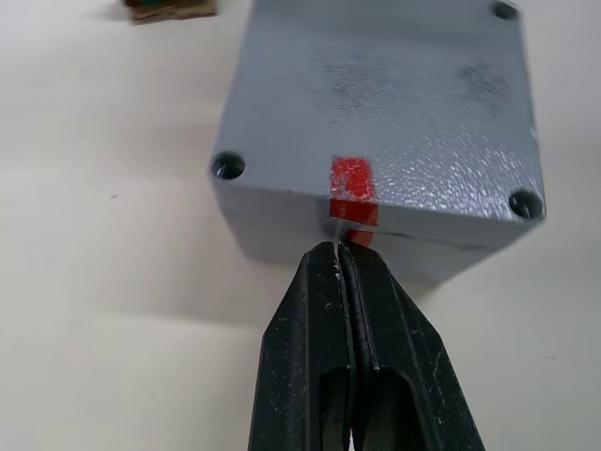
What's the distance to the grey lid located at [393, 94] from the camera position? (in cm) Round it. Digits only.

9

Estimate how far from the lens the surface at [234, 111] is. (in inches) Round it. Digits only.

4

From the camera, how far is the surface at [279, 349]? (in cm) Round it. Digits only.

6

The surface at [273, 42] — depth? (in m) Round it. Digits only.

0.10

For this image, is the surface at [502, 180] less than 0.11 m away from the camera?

yep

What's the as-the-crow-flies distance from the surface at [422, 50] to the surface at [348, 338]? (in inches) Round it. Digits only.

3

